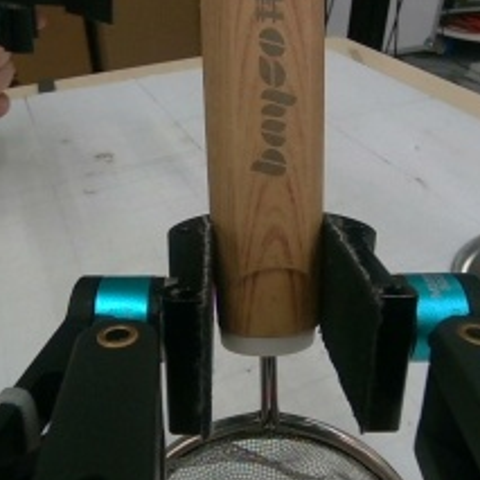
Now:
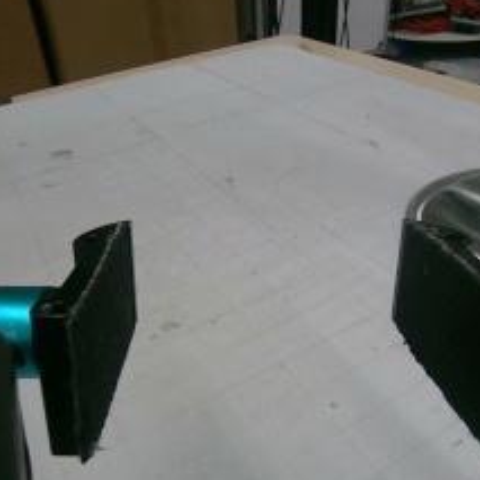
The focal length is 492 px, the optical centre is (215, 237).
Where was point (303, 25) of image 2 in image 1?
[350, 26]
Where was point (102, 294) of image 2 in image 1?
on the gripper
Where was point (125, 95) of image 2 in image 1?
[169, 95]
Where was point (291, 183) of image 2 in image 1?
hidden
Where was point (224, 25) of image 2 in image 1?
hidden
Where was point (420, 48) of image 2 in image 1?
[469, 47]
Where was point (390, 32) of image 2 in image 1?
[440, 28]
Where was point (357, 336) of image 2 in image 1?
hidden
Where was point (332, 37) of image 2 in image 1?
[379, 39]
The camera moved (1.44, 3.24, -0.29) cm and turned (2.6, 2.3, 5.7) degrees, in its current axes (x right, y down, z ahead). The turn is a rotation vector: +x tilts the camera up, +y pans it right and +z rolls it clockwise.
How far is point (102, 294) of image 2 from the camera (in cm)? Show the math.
In image 1: it moves with the camera, so can't triangulate
Estimated depth ≈ 8.3 cm
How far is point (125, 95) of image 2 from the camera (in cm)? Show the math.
In image 1: (169, 95)
Lens distortion: small
Corrected for the turn = (169, 95) rotated by (-2.6, -2.3, -5.7) degrees = (137, 124)
Shift in y = 124 − 95 = 29 px
Pixels from centre = 124 − 237 = -113 px
Depth = (focal length × move down − pixels from centre × move ahead) / shift = (492 × 3.24 − (-113) × (-0.29)) / 29 = (1594.08 − 32.77) / 29 = 1561.31 / 29 = 53.8 cm
